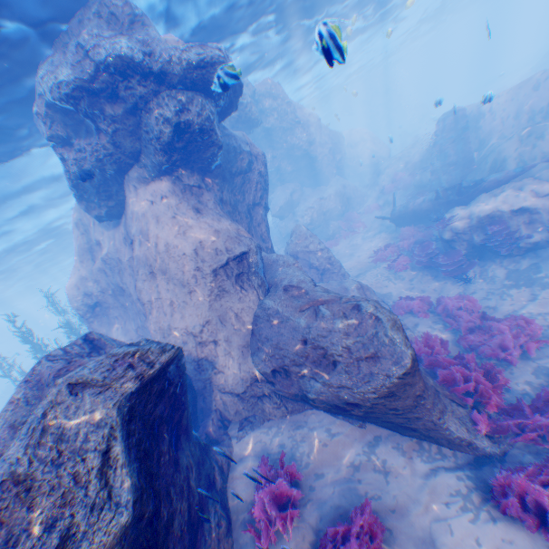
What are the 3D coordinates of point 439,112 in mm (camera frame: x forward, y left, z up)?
(59084, -33332, 32639)

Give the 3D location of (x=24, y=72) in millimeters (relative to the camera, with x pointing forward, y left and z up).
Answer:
(8728, 7553, 6094)

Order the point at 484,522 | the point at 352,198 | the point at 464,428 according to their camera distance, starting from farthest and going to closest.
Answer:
the point at 352,198 > the point at 464,428 > the point at 484,522

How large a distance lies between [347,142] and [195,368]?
33.2 m

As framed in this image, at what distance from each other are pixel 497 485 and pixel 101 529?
563 cm

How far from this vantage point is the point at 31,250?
25763 mm

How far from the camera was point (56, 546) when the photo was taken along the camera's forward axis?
9.34 feet

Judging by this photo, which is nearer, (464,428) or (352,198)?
(464,428)

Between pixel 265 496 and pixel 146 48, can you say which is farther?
pixel 146 48

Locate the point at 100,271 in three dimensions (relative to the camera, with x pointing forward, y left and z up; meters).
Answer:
(12.76, 7.73, 0.14)

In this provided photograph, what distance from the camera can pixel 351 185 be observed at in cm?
2630

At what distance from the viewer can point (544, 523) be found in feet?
13.8

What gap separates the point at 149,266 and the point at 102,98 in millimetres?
4683

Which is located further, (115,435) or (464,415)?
(464,415)

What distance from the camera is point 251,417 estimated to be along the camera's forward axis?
775 centimetres

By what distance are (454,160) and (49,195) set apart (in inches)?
953

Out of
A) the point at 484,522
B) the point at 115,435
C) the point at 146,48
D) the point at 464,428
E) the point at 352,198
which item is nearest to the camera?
the point at 115,435

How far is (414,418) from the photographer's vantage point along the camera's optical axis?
19.1 ft

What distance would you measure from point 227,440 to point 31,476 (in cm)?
473

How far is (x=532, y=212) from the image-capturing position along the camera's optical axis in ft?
36.5

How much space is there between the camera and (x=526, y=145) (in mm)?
12418

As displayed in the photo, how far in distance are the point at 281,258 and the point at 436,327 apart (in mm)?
5915

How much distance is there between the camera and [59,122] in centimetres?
877
